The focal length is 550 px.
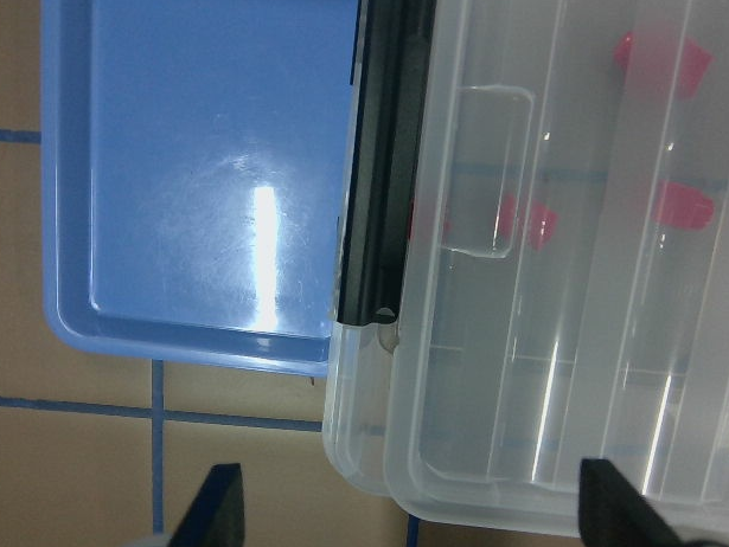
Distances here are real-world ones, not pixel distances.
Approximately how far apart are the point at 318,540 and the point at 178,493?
13.7cm

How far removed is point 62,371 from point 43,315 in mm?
52

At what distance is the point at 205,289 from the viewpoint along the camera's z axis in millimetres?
466

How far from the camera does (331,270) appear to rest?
1.508ft

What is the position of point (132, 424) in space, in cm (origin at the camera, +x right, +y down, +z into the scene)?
(-20.9, 13.6, 49.5)

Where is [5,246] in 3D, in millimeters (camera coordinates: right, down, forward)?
(-304, -23, 464)

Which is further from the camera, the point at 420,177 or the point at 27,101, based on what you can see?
the point at 27,101

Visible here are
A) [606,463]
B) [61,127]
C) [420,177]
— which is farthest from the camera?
[61,127]

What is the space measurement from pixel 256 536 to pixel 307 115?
386 mm

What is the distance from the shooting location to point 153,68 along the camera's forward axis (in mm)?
431

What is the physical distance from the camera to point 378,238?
11.08 inches

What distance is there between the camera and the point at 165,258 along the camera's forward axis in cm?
46.1

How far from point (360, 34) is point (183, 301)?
11.40 inches

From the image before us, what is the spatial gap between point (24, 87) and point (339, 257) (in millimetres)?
329

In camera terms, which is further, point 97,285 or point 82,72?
point 97,285

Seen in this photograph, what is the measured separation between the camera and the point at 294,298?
0.47 meters

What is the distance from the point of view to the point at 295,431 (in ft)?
1.61

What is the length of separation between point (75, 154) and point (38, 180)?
1.85 inches

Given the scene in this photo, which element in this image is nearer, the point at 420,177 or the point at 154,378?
the point at 420,177

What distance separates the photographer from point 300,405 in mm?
486

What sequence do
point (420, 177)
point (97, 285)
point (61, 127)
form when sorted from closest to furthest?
point (420, 177), point (61, 127), point (97, 285)

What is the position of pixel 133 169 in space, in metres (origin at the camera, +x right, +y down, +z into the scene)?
(-0.188, -0.084, 0.448)

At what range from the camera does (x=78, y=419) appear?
19.52 inches
